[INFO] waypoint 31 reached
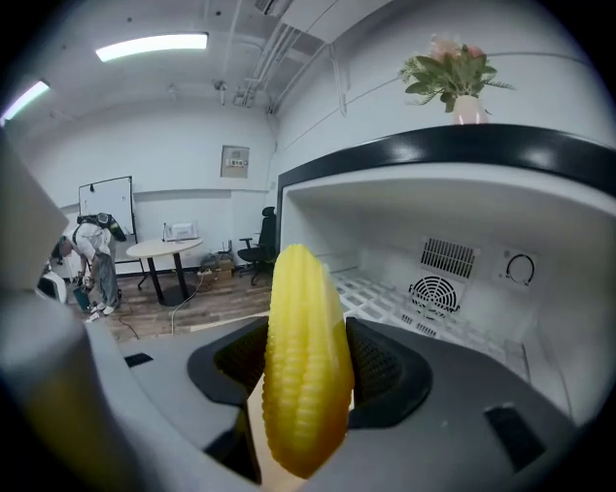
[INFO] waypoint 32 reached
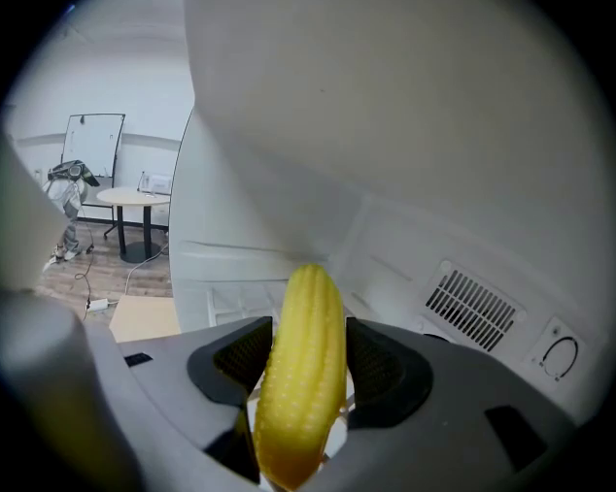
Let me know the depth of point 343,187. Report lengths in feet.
0.5 ft.

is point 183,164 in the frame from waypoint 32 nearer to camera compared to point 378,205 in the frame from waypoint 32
Yes.

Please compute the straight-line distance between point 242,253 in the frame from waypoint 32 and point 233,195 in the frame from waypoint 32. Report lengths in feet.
0.2 ft.

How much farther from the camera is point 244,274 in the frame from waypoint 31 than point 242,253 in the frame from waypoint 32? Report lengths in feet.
7.6 ft.

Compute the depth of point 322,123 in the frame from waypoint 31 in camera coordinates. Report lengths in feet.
4.1 ft.

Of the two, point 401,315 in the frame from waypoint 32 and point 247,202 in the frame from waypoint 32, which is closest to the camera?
Point 247,202 in the frame from waypoint 32.

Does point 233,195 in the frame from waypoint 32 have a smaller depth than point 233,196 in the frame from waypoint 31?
Yes.

